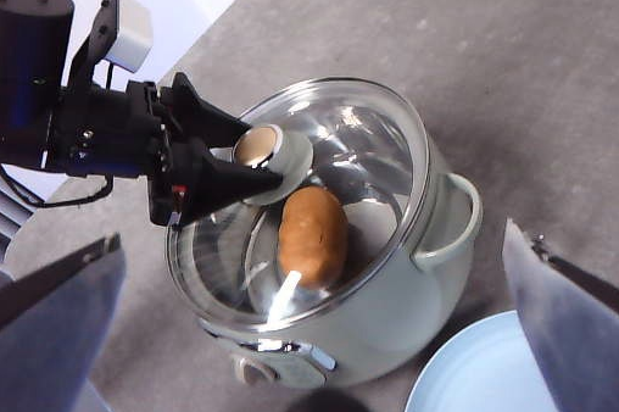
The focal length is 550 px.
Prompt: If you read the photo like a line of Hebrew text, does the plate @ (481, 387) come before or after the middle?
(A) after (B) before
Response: B

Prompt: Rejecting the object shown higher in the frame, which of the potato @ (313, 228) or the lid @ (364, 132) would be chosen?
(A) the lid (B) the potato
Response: B

